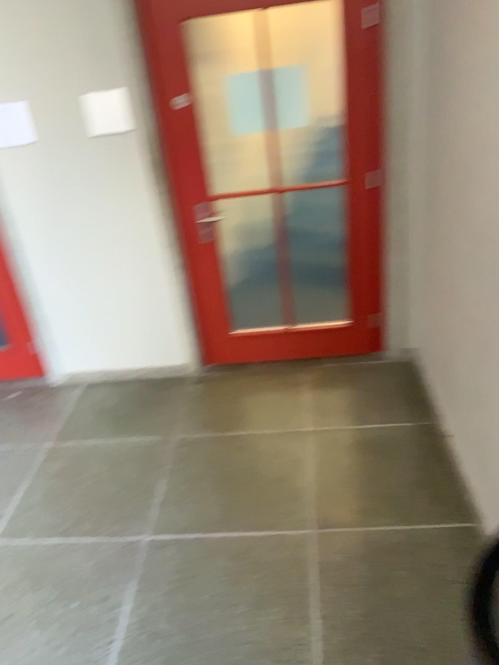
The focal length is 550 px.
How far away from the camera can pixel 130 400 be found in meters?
3.40

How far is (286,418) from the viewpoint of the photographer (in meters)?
3.06

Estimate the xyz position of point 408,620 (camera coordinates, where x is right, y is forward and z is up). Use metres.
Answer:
(0.55, 1.95, -1.02)

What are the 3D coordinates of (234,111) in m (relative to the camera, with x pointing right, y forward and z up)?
(-0.09, 2.92, 1.15)

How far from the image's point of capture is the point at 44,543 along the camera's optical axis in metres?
2.47

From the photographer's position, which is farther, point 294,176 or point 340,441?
point 294,176

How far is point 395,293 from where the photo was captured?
331 centimetres

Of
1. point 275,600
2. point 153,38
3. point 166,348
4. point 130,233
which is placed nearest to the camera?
point 275,600

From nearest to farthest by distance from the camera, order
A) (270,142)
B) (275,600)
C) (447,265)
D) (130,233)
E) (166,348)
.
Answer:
1. (275,600)
2. (447,265)
3. (270,142)
4. (130,233)
5. (166,348)

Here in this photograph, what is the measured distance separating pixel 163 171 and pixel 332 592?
2212 millimetres

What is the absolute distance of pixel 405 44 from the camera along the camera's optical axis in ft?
8.67

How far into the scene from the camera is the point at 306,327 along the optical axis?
351 centimetres

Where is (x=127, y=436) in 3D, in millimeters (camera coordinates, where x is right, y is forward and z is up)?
(-682, 3074, -587)

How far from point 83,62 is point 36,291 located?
1.35 metres

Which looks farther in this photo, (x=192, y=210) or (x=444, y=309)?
(x=192, y=210)

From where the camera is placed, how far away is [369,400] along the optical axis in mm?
3113

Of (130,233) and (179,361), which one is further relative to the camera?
(179,361)

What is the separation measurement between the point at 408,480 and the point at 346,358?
110 centimetres

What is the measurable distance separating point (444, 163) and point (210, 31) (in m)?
1.32

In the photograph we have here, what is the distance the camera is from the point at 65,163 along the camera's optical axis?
9.92ft

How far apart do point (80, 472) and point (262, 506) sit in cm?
99

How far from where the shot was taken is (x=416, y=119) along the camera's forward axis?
274cm

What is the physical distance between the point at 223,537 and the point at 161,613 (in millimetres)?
397
